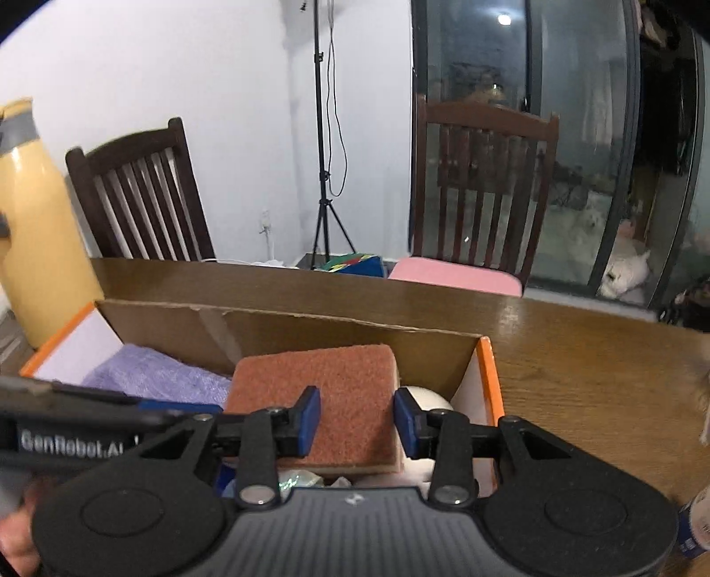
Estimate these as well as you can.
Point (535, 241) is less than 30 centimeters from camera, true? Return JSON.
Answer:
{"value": false}
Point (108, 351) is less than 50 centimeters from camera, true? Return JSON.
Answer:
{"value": true}
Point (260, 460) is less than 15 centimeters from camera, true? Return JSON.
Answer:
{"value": true}
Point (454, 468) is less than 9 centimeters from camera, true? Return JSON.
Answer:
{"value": true}
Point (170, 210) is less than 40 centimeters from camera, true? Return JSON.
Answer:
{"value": false}
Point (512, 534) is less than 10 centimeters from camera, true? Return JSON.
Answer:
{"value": true}
